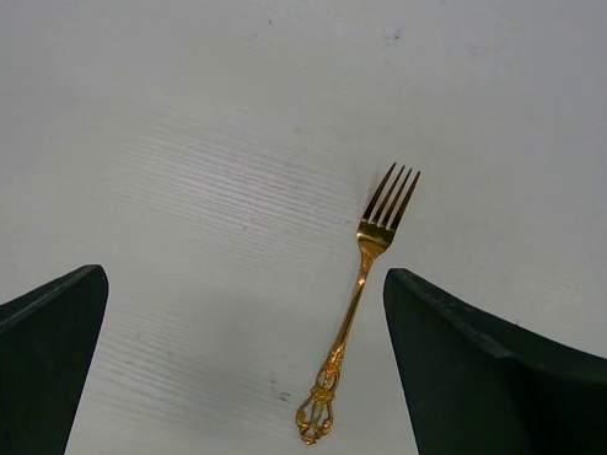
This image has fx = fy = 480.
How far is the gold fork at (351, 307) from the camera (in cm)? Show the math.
Actual span ≈ 20.3 cm
Edge pixels: (304, 442), (399, 170)
Span in pixels = sqrt((399 - 304)^2 + (442 - 170)^2) = 288 px
Distance = focal length * actual span / span in pixels = 480 * 20.3 / 288 = 33.8 cm
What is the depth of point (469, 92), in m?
0.359
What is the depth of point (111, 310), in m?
0.332
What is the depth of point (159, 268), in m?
0.336
